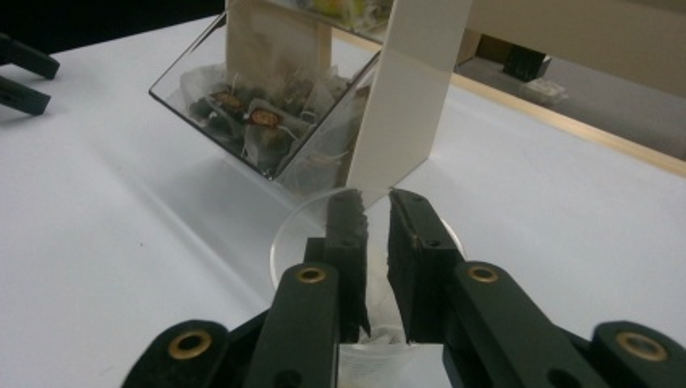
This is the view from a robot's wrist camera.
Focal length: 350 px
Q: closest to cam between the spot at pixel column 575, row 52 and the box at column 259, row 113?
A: the box at column 259, row 113
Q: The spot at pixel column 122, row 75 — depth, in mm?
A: approximately 400 mm
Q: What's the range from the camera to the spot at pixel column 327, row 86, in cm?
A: approximately 24.3 cm
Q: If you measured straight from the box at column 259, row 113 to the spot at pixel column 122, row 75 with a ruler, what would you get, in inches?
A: approximately 10.9 in
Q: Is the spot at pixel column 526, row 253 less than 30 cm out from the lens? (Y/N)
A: Y
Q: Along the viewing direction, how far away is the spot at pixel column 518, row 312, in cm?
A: approximately 6.0 cm
